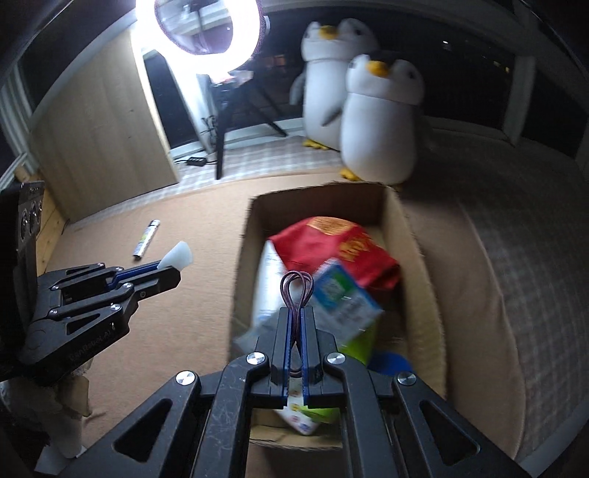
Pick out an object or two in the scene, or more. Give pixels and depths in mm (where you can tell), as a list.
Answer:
- red snack bag [331, 243]: 210 mm
- tripod [228, 107]: 355 mm
- box [245, 257]: 233 mm
- blue-green packet [342, 298]: 171 mm
- wooden board [92, 147]
- dark purple looped hair tie [296, 287]

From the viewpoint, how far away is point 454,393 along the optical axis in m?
0.160

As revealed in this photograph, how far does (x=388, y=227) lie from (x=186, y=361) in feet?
0.963

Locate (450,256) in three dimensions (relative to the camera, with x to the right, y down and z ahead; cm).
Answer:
(20.1, 0.2, 24.8)

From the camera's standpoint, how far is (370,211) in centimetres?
28.1

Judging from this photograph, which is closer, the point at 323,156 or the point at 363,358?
the point at 363,358

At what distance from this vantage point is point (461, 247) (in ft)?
0.826

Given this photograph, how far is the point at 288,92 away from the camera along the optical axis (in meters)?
0.442

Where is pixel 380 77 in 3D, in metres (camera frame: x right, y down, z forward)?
(0.102, -0.213, 0.197)

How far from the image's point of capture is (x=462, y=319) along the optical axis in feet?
0.662

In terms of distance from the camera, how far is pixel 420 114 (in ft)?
0.758

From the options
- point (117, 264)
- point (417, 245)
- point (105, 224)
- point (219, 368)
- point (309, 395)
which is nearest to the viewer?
point (309, 395)

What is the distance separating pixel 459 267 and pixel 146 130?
1.997 feet

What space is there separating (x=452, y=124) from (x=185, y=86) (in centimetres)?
67.6

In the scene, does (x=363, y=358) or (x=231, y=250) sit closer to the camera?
(x=363, y=358)

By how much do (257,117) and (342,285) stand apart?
1.644ft

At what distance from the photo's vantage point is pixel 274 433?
0.499 ft

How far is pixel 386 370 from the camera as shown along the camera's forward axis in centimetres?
17.4
